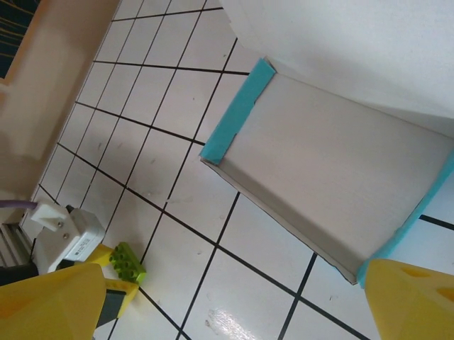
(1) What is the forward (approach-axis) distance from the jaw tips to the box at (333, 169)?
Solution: 6 inches.
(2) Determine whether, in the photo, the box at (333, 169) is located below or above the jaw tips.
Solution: Above.
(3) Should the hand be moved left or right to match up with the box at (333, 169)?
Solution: Right.
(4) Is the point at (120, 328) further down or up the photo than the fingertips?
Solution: Down.
